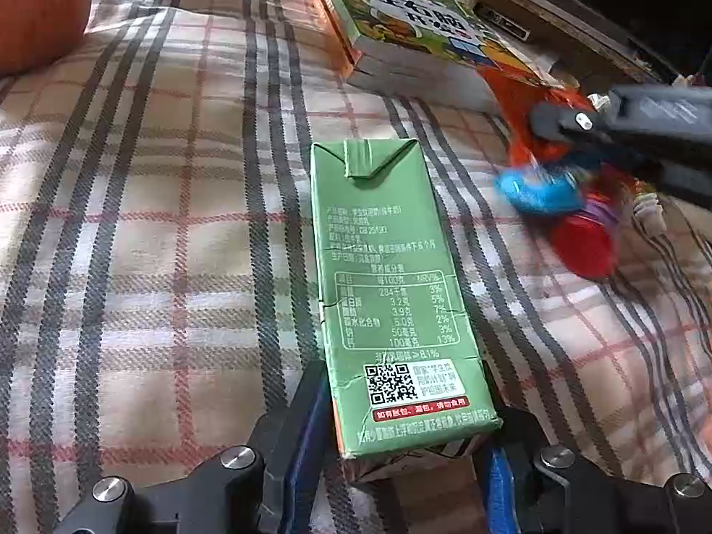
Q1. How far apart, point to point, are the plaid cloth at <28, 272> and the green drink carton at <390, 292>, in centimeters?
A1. 10.7

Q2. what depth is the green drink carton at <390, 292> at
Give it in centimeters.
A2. 9.8

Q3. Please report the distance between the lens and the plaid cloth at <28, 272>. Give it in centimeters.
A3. 9.8

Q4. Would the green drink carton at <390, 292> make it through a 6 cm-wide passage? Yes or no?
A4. yes

